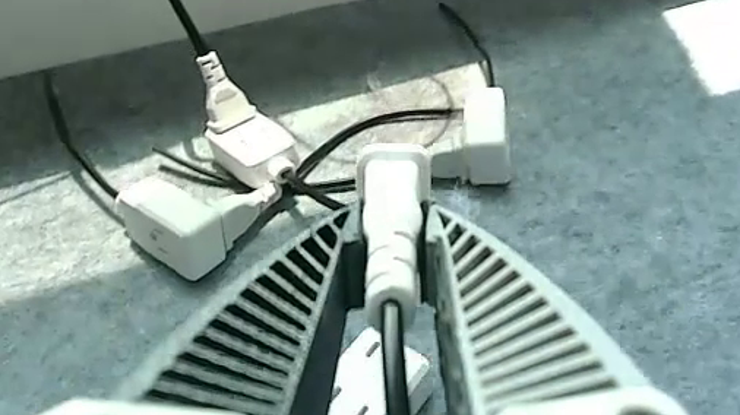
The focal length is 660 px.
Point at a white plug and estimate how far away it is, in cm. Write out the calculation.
Location: (190, 233)
Endpoints: (193, 280), (198, 199)
Size in pixels = √((198 - 193)² + (280 - 199)²) = 81 px
Physical size ≈ 3.4 cm
Distance = focal length · physical size / size in pixels = 660 · 3.4 / 81 = 27.7 cm
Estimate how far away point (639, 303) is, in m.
0.28
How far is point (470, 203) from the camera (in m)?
0.32
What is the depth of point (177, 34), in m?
0.44
